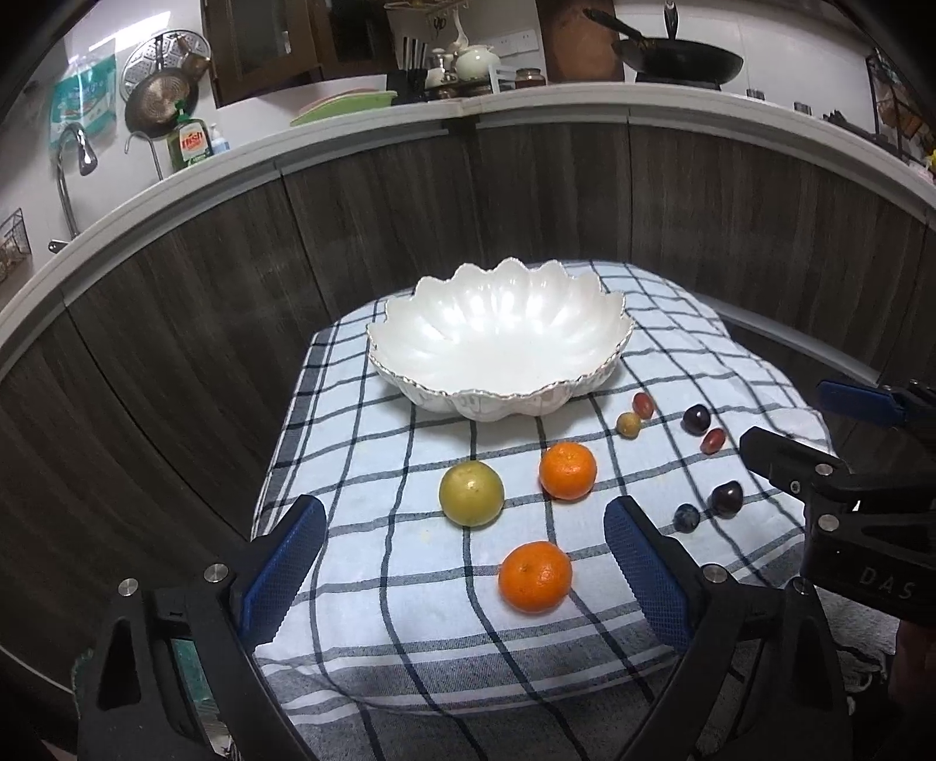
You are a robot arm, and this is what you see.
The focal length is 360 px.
Could you tell me the width of the round yellow-green fruit?
About 4.7 centimetres

Seen from the camera, which is farther off, the round yellow-green fruit or the glossy white scalloped bowl?
The glossy white scalloped bowl

How far back from the lens is the woven checked cloth?
About 23.0 centimetres

